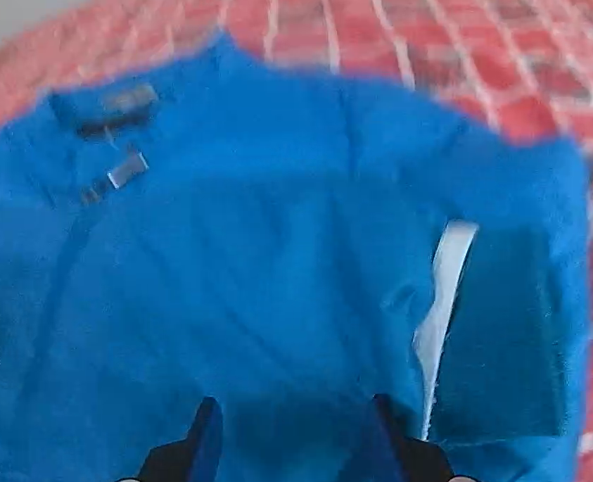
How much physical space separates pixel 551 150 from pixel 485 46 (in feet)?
0.51

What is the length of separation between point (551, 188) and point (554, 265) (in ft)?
0.11

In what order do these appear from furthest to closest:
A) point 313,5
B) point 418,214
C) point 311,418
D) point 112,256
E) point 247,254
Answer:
1. point 313,5
2. point 112,256
3. point 247,254
4. point 418,214
5. point 311,418

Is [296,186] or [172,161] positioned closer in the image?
[296,186]

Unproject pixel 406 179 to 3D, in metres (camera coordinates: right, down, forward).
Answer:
(0.047, -0.027, 0.181)

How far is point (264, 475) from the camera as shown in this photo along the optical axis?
12.6cm

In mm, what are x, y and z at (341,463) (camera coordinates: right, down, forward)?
(15, 70, 124)

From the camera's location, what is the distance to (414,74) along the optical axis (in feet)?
0.85

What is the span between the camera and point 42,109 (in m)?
0.28

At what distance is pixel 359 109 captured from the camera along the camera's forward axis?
222mm

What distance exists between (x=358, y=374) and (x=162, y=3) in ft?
1.45

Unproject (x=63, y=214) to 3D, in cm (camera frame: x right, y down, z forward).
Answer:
(-13.9, -2.0, 23.2)

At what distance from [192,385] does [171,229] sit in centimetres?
8.2

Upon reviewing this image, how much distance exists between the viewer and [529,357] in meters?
0.11

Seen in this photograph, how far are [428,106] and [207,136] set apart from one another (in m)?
0.12

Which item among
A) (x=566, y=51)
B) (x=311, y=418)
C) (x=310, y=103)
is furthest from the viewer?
(x=566, y=51)

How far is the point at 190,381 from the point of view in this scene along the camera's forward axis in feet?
0.50

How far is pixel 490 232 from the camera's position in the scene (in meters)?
0.14

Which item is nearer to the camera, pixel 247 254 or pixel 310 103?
pixel 247 254

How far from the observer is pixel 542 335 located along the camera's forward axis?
0.12m

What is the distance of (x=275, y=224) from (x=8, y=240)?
6.84 inches

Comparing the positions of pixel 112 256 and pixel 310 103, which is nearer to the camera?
pixel 112 256

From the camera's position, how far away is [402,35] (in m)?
0.28
